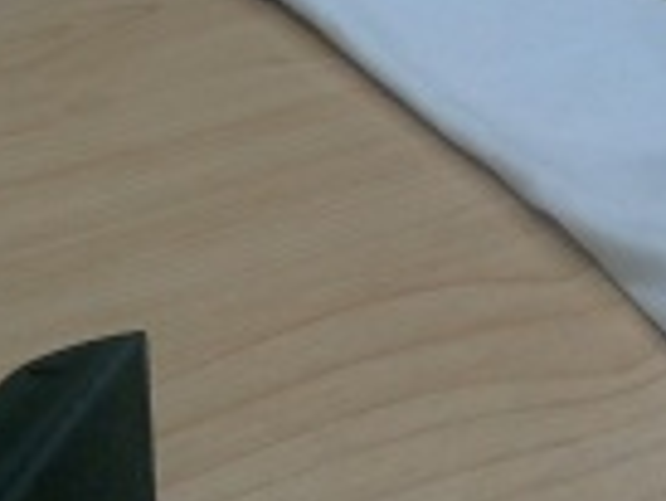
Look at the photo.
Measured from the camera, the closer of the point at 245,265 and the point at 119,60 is the point at 245,265.
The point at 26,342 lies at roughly 19.7 centimeters from the camera.
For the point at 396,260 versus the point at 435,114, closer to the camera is the point at 396,260.
